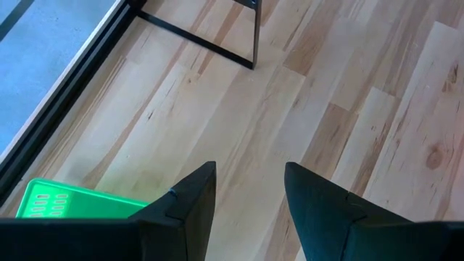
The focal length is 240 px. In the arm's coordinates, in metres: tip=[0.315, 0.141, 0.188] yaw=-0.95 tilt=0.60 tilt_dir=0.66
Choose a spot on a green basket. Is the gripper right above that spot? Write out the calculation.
Green basket: at (54, 199)
Where the gripper would land: (246, 186)
Error right in the image ≈ -0.234 m
Error up in the image ≈ -0.016 m
Image right, in the arm's axes = (cos(yaw), sin(yaw)) = (cos(-0.95), sin(-0.95)) = (0.582, -0.813)
Image up, in the arm's axes = (-sin(yaw), cos(yaw)) = (0.813, 0.582)
Move = error right × image right + error up × image up = -0.234 × (0.582, -0.813) + (-0.016) × (0.813, 0.582) = (-0.149, 0.181) m
Target = tip + move = (0.315, 0.141) + (-0.149, 0.181) = (0.166, 0.322) m
Distance to move = √((-0.149)² + 0.181²) = 0.234 m
Lined up (within 0.02 m)? 0.234 ≥ 0.02, so no
